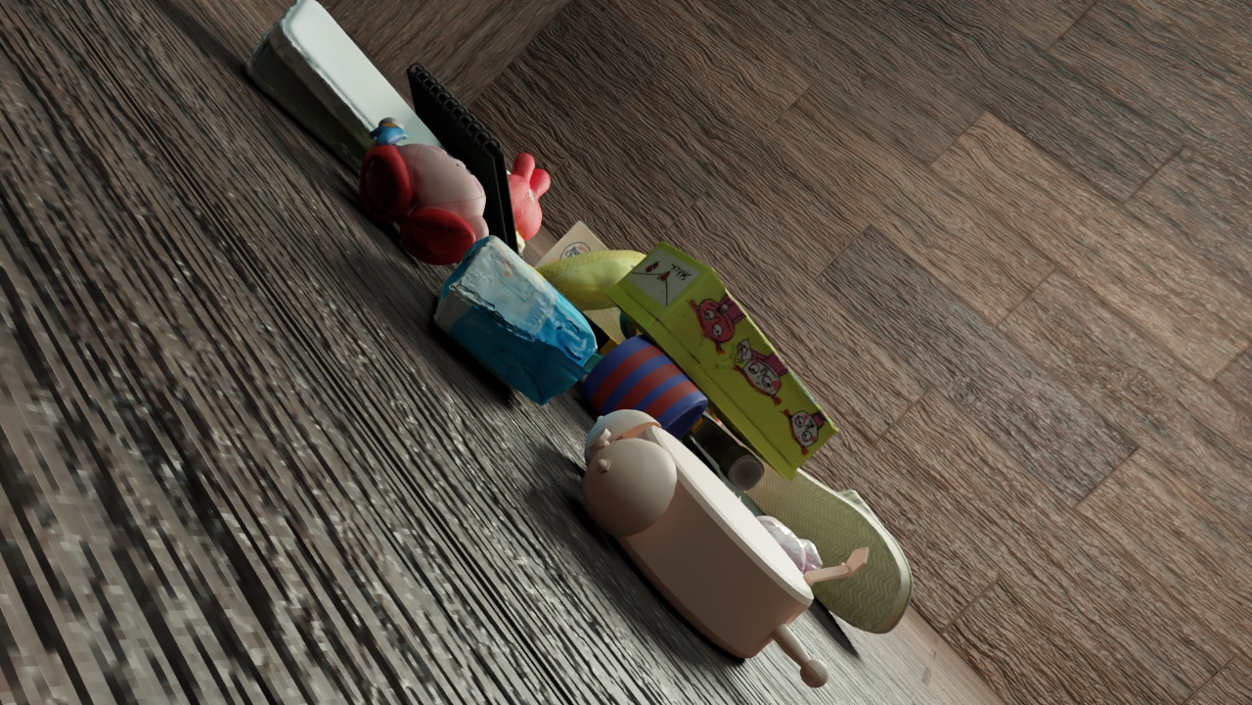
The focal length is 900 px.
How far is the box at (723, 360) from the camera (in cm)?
82.6
